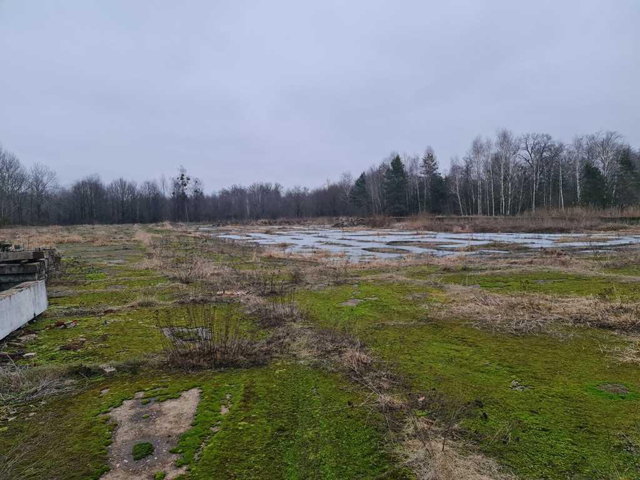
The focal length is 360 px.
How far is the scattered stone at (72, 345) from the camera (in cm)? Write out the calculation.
Edge pixels: (60, 350), (86, 339)
Actual size ~ 36.5 cm
Apparent size = sqrt((86 - 60)**2 + (350 - 339)**2) = 28 px
Depth = focal length * actual size / apparent size = 360 * 36.5 / 28 = 469.3 cm
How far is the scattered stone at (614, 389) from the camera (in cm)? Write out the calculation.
Edge pixels: (599, 387), (629, 390)
Actual size ~ 28.2 cm
Apparent size = sqrt((629 - 599)**2 + (390 - 387)**2) = 30 px
Depth = focal length * actual size / apparent size = 360 * 28.2 / 30 = 338.4 cm
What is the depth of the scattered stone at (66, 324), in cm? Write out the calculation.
Edge pixels: (53, 325), (77, 323)
Actual size ~ 37.6 cm
Apparent size = sqrt((77 - 53)**2 + (325 - 323)**2) = 24 px
Depth = focal length * actual size / apparent size = 360 * 37.6 / 24 = 564.0 cm
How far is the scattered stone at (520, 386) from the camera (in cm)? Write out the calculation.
Edge pixels: (510, 383), (529, 388)
Actual size ~ 19.3 cm
Apparent size = sqrt((529 - 510)**2 + (388 - 383)**2) = 20 px
Depth = focal length * actual size / apparent size = 360 * 19.3 / 20 = 347.4 cm
